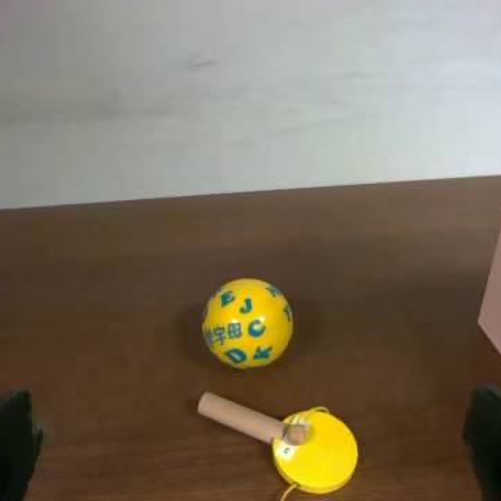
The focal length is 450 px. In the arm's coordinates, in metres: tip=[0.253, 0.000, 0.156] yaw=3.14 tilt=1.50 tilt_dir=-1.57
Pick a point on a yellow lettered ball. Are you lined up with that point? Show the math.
Yellow lettered ball: at (247, 317)
Spot straight below the gripper: below the image
Gap right in the image ~ -0.011 m
Gap up in the image ~ 0.174 m
Image right, in the arm's axes = (cos(yaw), sin(yaw)) = (cos(3.14), sin(3.14)) = (-1.000, 0.002)
Image up, in the arm's axes = (-sin(yaw), cos(yaw)) = (-0.002, -1.000)
Move = gap right * image right + gap up * image up = -0.011 * (-1.000, 0.002) + 0.174 * (-0.002, -1.000) = (0.011, -0.174) m
Target = tip + move = (0.253, 0.000) + (0.011, -0.174) = (0.264, -0.174) m
Length of the move = sqrt(0.011**2 + (-0.174)**2) = 0.174 m
Lined up (within 0.02 m)? 0.174 >= 0.02, so no
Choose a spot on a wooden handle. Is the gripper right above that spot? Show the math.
Wooden handle: at (265, 429)
Spot straight below the gripper: below the image
Gap right in the image ~ -0.002 m
Gap up in the image ~ 0.118 m
Image right, in the arm's axes = (cos(yaw), sin(yaw)) = (cos(3.14), sin(3.14)) = (-1.000, 0.002)
Image up, in the arm's axes = (-sin(yaw), cos(yaw)) = (-0.002, -1.000)
Move = gap right * image right + gap up * image up = -0.002 * (-1.000, 0.002) + 0.118 * (-0.002, -1.000) = (0.002, -0.118) m
Target = tip + move = (0.253, 0.000) + (0.002, -0.118) = (0.255, -0.118) m
Length of the move = sqrt(0.002**2 + (-0.118)**2) = 0.118 m
Lined up (within 0.02 m)? 0.118 >= 0.02, so no
